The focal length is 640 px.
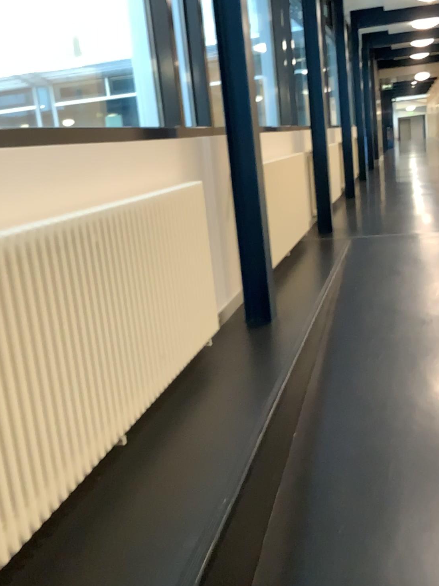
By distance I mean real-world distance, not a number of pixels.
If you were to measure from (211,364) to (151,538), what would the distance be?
53.8 inches

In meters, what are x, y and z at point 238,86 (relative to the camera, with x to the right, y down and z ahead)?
(0.10, -1.10, 3.37)

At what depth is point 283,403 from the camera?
2.68 m

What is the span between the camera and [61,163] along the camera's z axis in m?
2.03

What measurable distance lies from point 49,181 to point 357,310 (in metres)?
2.63

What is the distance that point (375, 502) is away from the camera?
2.33 m

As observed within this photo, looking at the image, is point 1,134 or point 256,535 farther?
point 256,535

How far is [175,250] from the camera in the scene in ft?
8.83

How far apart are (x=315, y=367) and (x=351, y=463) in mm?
792

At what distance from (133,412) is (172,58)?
2.01 m

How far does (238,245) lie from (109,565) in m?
2.21

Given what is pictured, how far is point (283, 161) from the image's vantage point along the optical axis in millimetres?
4927

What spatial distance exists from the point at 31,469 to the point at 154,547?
14.7 inches

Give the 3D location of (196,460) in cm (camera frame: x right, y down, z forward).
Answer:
(-8, 55, 212)

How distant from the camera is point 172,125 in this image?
11.1ft

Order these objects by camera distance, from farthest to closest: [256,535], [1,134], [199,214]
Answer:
[199,214]
[256,535]
[1,134]

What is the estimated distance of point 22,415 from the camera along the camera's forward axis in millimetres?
1606

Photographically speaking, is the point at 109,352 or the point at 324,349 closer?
the point at 109,352

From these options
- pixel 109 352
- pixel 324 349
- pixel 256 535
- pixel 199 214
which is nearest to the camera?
pixel 256 535

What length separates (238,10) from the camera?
3.28m

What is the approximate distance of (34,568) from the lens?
5.40ft

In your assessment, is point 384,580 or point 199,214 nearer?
point 384,580

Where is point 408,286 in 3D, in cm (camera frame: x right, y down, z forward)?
(133, -4, 449)
